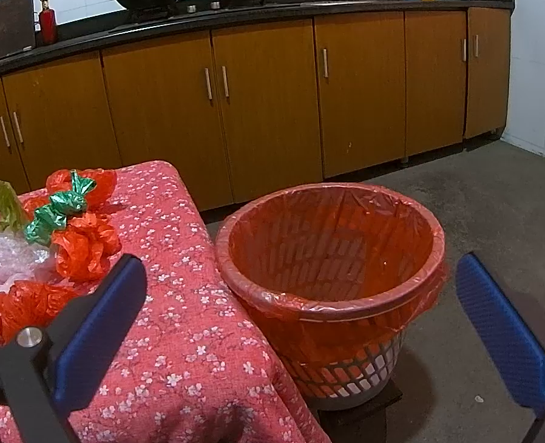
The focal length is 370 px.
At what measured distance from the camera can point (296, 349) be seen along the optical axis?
0.376m

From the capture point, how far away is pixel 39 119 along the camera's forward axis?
1062 millimetres

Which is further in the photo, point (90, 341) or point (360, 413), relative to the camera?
point (360, 413)

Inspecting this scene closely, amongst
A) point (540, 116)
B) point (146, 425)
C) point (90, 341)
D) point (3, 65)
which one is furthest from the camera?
point (540, 116)

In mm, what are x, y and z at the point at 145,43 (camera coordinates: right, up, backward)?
(-427, 558, -1064)

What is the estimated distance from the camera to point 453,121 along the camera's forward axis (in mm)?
1602

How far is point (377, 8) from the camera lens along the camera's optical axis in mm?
1224

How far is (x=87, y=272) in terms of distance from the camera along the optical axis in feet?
1.307

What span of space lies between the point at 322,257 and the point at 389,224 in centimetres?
13.1

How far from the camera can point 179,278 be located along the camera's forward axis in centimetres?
41.0

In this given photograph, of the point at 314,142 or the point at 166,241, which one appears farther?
the point at 314,142

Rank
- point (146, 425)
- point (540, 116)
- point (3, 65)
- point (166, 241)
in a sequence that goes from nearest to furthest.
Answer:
point (146, 425) < point (166, 241) < point (3, 65) < point (540, 116)

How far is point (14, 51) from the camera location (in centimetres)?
128.1

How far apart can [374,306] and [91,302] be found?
0.295 m

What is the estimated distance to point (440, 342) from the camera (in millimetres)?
835

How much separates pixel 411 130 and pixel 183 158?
988 mm

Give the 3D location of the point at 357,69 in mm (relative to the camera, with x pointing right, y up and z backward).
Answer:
(329, 584, -1332)

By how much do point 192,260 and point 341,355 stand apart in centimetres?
20.1

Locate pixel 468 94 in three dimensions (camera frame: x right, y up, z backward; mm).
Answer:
(952, 590, -1551)

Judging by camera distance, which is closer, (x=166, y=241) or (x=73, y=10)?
(x=166, y=241)

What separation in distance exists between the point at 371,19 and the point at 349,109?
0.372m

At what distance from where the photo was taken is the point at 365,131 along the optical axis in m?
1.482

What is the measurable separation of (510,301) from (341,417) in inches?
20.78
